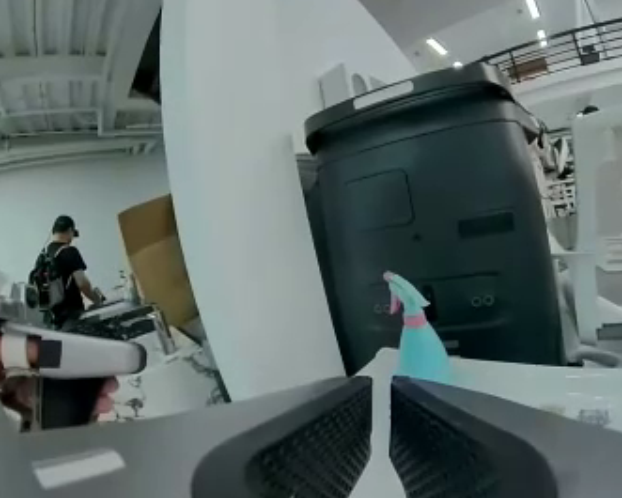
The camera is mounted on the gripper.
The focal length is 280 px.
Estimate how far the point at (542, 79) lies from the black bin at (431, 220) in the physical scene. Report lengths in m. Best guess: 5.5m.
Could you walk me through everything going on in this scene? A gripper's dark, ridged jaws point toward a light blue spray bottle with a pink and blue top, standing on a white surface in front of a large black bin. To the left, past a white panel, a person in a black cap and black shirt with a backpack stands by a cluttered table near some cardboard. The room is bright, with white walls, ceiling lights and a railing up in the top right.
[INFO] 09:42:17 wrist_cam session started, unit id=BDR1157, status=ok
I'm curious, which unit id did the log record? The log recorded the unit id BDR1157.
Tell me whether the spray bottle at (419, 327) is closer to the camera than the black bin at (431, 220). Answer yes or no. Yes.
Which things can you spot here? Spray bottle, black bin, gripper jaws, person with backpack, cardboard, white panel, railing, ceiling lights
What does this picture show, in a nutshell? It shows a gripper's view of a light blue spray bottle in front of a big black bin, with a person working in the background of a bright indoor space.
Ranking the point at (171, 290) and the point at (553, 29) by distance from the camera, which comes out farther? The farther one is the point at (553, 29).
